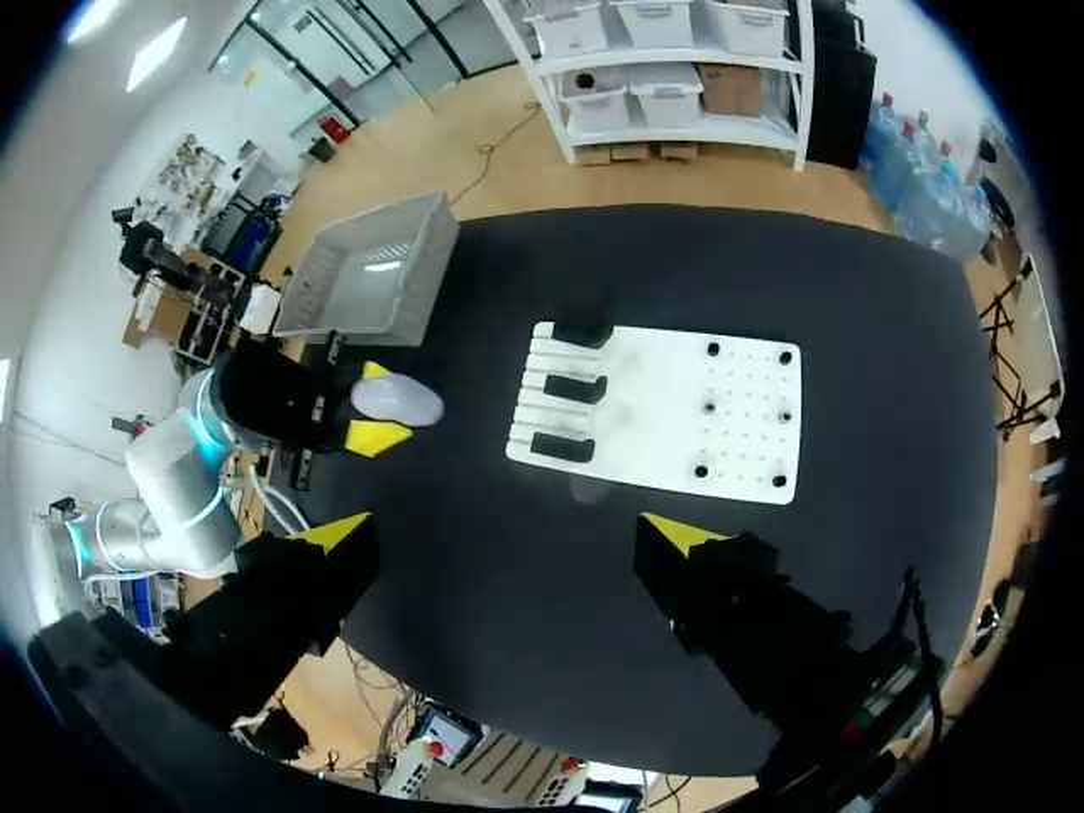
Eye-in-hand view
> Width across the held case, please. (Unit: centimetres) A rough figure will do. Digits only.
3
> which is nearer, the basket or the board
board
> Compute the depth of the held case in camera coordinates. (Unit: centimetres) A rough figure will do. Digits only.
20
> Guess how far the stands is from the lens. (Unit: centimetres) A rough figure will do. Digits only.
35
